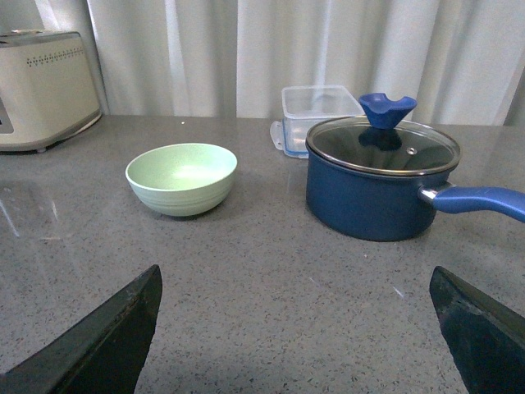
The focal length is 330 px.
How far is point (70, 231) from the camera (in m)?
0.38
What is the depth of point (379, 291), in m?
0.30
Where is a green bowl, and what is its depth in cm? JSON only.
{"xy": [181, 180], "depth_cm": 45.6}
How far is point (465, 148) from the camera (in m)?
0.60
